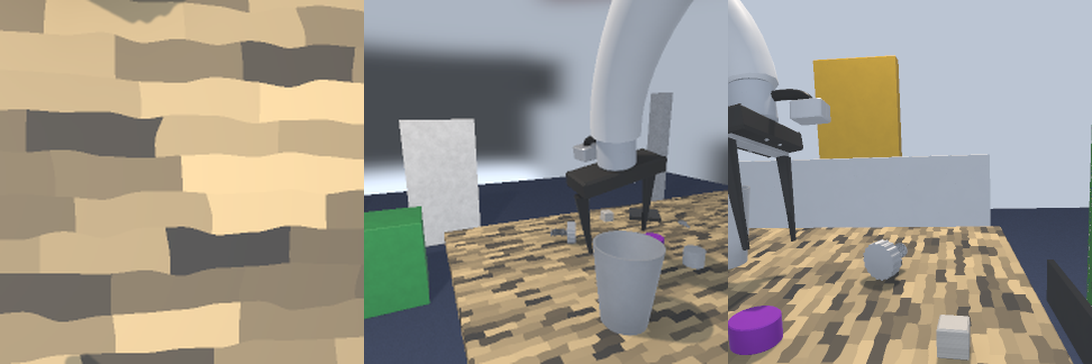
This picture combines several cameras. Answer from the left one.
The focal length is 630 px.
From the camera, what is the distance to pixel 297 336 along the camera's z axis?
0.208 m

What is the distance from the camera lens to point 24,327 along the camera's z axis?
0.191 metres

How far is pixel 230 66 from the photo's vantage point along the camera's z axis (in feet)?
0.680

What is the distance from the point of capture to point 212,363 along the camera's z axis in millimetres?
202

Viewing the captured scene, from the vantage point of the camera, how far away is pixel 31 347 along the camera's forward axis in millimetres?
192
